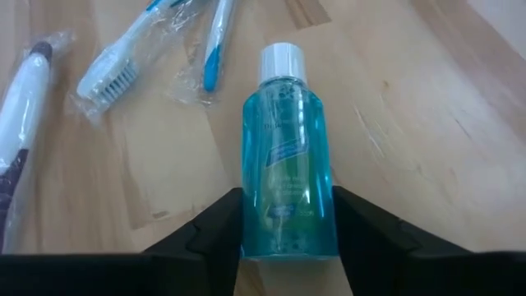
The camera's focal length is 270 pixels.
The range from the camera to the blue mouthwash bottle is 8.7 cm.
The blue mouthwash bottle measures 3.4 cm across.
